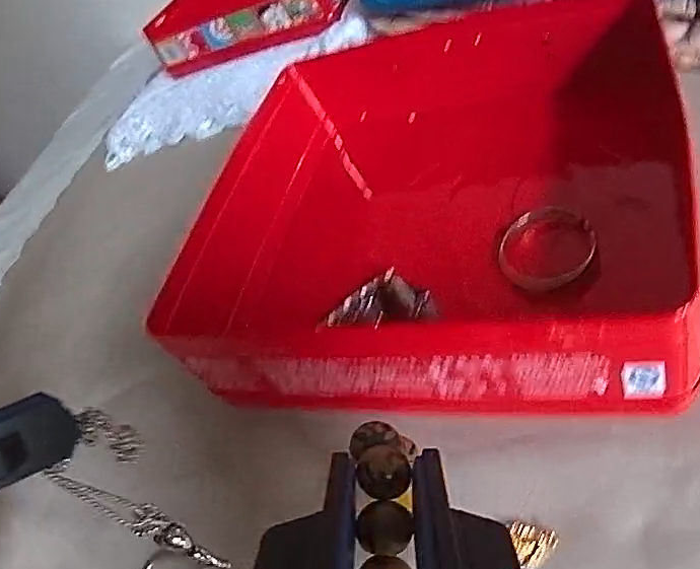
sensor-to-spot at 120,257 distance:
50 cm
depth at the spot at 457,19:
36 cm
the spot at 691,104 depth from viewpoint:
32 cm
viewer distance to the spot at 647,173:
30 cm
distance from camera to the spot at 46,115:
121 cm
